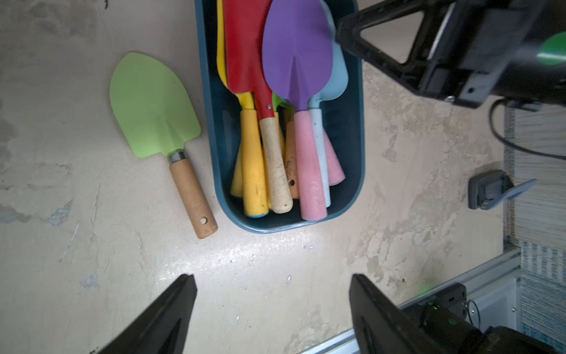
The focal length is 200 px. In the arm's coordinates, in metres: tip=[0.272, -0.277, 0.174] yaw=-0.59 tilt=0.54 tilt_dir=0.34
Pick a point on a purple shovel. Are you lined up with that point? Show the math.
Purple shovel: at (297, 39)
Spot straight below the gripper: (239, 226)
Gap right in the picture ≈ 0.054 m
Gap up in the picture ≈ 0.162 m
Picture right, in the arm's axes = (cos(yaw), sin(yaw)) = (cos(-0.59), sin(-0.59)) = (0.831, -0.556)
Picture up, in the arm's axes = (-sin(yaw), cos(yaw)) = (0.556, 0.831)
Move = gap right × picture right + gap up × picture up = 0.054 × (0.831, -0.556) + 0.162 × (0.556, 0.831) = (0.135, 0.105) m
Goal = tip + move = (0.272, -0.277) + (0.135, 0.105) = (0.407, -0.172) m
Length of the move = √(0.135² + 0.105²) = 0.171 m
Lined up (within 0.02 m)? 0.171 ≥ 0.02, so no
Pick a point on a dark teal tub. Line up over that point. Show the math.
Dark teal tub: at (342, 111)
Spot straight below the gripper: (239, 226)
Gap right in the picture ≈ 0.129 m
Gap up in the picture ≈ 0.113 m
Picture right, in the arm's axes = (cos(yaw), sin(yaw)) = (cos(-0.59), sin(-0.59)) = (0.831, -0.556)
Picture up, in the arm's axes = (-sin(yaw), cos(yaw)) = (0.556, 0.831)
Move = gap right × picture right + gap up × picture up = 0.129 × (0.831, -0.556) + 0.113 × (0.556, 0.831) = (0.170, 0.022) m
Goal = tip + move = (0.272, -0.277) + (0.170, 0.022) = (0.442, -0.255) m
Length of the move = √(0.170² + 0.022²) = 0.171 m
Already lined up (within 0.02 m)? 0.171 ≥ 0.02, so no
